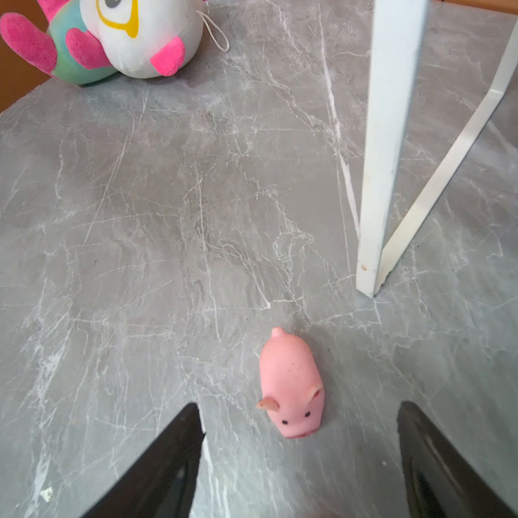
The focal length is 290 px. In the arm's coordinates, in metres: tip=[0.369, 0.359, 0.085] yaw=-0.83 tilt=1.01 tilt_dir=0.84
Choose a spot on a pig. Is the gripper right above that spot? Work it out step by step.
Pig: pixel (289, 373)
Spot straight below the gripper: (319, 425)
Gap right in the picture ≈ -0.013 m
Gap up in the picture ≈ 0.020 m
Picture right, in the arm's axes = (cos(yaw), sin(yaw)) = (cos(-0.83), sin(-0.83)) = (0.675, -0.738)
Picture up, in the arm's axes = (-sin(yaw), cos(yaw)) = (0.738, 0.675)
Move = gap right × picture right + gap up × picture up = -0.013 × (0.675, -0.738) + 0.020 × (0.738, 0.675) = (0.006, 0.023) m
Goal = tip + move = (0.369, 0.359) + (0.006, 0.023) = (0.375, 0.382) m
Length of the move = √(0.006² + 0.023²) = 0.024 m
Lined up (within 0.02 m)? 0.024 ≥ 0.02, so no
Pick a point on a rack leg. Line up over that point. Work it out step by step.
Rack leg: pixel (381, 180)
Spot straight below the gripper: (319, 425)
Gap right in the picture ≈ 0.031 m
Gap up in the picture ≈ 0.065 m
Picture right, in the arm's axes = (cos(yaw), sin(yaw)) = (cos(-0.83), sin(-0.83)) = (0.675, -0.738)
Picture up, in the arm's axes = (-sin(yaw), cos(yaw)) = (0.738, 0.675)
Move = gap right × picture right + gap up × picture up = 0.031 × (0.675, -0.738) + 0.065 × (0.738, 0.675) = (0.069, 0.021) m
Goal = tip + move = (0.369, 0.359) + (0.069, 0.021) = (0.438, 0.380) m
Length of the move = √(0.069² + 0.021²) = 0.072 m
Lined up before the move (within 0.02 m)? 0.072 ≥ 0.02, so no
